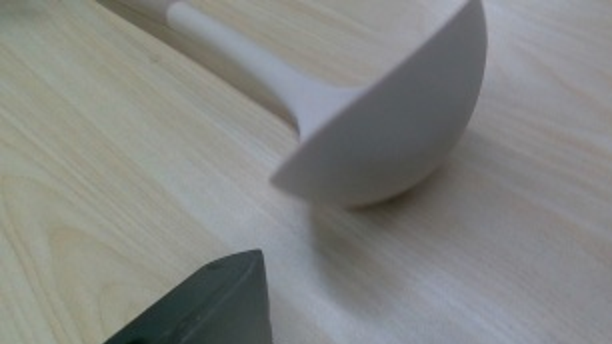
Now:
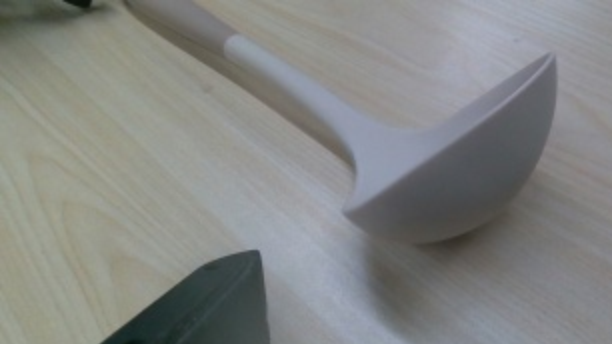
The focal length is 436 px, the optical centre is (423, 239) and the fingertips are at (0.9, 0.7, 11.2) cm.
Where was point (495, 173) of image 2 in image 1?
[424, 117]
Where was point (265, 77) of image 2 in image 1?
[211, 44]
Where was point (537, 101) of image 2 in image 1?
[463, 42]
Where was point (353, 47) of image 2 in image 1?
[304, 12]
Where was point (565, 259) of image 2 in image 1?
[512, 212]
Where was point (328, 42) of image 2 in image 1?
[278, 8]
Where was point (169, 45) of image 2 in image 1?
[115, 17]
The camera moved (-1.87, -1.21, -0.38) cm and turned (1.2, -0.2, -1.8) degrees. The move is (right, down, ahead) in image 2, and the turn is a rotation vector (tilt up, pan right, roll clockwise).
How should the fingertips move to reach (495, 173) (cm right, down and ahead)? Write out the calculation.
Same point in image 1: (424, 117)
Lens distortion: small
Without the rotation = (424, 117) rotated by (-1.2, 0.2, 1.8) degrees = (429, 127)
Disparity in x = 429 − 495 = -66 px
Pixels from centre = 429 − 423 = 6 px
Depth = (focal length × move right − pixels from centre × move ahead) ÷ disparity = (436 × (-1.87) − 6 × (-0.38)) ÷ (-66) = (-815.32 − (-2.28)) ÷ (-66) = -813.04 ÷ (-66) = 12.3 cm
Right of the camera = (x − centre x) × depth ÷ focal length = (495 − 423) × 12.3 ÷ 436 = 2.0 cm
Down from the camera = (y − centre y) × depth ÷ focal length = (173 − 239) × 12.3 ÷ 436 = -1.9 cm
From the fingertips = (right, down, depth) − fingertips = (2.0, -1.9, 12.3) − (0.9, 0.7, 11.2) = (1.1, -2.6, 1.1) cm
Between the fingers? no
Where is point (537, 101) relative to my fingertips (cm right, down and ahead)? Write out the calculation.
Same point in image 1: (463, 42)
Lens distortion: small
Without the rotation = (463, 42) rotated by (-1.2, 0.2, 1.8) degrees = (470, 54)
Disparity in x = 470 − 537 = -67 px
Pixels from centre = 470 − 423 = 47 px
Depth = (focal length × move right − pixels from centre × move ahead) ÷ disparity = (436 × (-1.87) − 47 × (-0.38)) ÷ (-67) = (-815.32 − (-17.86)) ÷ (-67) = -797.46 ÷ (-67) = 11.9 cm
Right of the camera = (x − centre x) × depth ÷ focal length = (537 − 423) × 11.9 ÷ 436 = 3.1 cm
Down from the camera = (y − centre y) × depth ÷ focal length = (101 − 239) × 11.9 ÷ 436 = -3.8 cm
From the fingertips = (right, down, depth) − fingertips = (3.1, -3.8, 11.9) − (0.9, 0.7, 11.2) = (2.2, -4.5, 0.7) cm
Between the fingers? no
